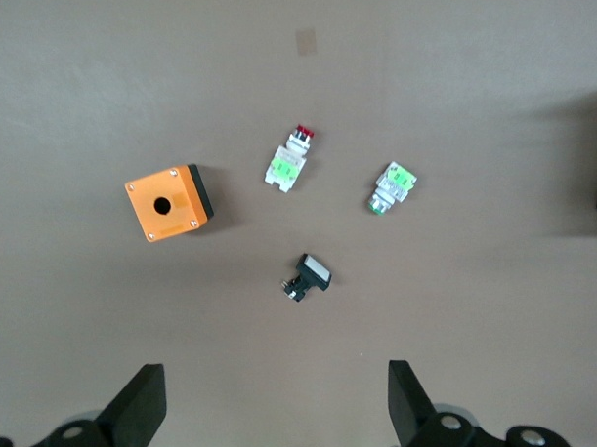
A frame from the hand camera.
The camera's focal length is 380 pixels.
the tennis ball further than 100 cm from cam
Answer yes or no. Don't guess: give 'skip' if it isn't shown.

skip

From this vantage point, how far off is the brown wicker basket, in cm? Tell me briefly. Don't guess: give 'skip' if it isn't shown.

skip

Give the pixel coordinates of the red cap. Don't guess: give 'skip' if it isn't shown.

(305, 132)

